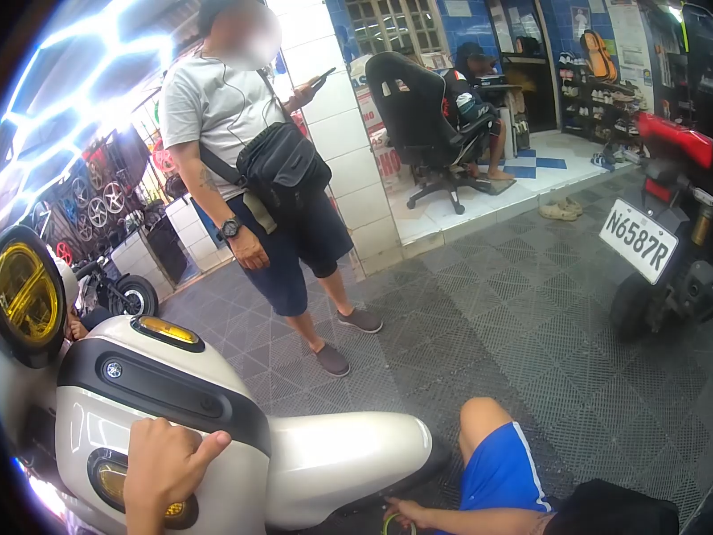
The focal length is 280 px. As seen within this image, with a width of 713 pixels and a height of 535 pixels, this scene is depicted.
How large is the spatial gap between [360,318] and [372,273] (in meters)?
0.414

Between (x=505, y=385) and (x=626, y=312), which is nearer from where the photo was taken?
(x=626, y=312)

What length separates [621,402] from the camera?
52.8cm

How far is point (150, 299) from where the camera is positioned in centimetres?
217.8

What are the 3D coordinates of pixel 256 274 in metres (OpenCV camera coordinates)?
(-0.323, 0.022, 0.843)

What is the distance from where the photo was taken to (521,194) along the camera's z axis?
1650 millimetres

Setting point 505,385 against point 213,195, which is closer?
point 213,195

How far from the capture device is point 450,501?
57.5cm

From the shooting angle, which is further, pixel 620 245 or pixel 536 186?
pixel 536 186

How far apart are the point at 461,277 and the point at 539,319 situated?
47.4 cm

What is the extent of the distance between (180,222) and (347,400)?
2380 mm

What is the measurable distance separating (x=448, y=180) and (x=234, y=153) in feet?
4.781

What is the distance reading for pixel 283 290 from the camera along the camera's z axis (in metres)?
0.838

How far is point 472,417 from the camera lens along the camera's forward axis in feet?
1.759

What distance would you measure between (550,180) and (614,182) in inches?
30.40

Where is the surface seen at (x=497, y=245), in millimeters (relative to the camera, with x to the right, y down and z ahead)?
(805, -135, 1425)

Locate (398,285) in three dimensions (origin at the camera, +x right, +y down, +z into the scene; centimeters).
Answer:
(21.9, 9.3, 143.6)

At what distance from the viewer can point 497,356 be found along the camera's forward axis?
92.8cm

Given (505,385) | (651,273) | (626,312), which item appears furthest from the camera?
(505,385)

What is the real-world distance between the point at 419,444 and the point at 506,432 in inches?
8.85

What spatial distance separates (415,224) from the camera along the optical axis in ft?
5.487

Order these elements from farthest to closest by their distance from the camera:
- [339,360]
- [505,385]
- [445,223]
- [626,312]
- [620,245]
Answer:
[445,223], [339,360], [505,385], [626,312], [620,245]

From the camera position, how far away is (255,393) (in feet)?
3.974
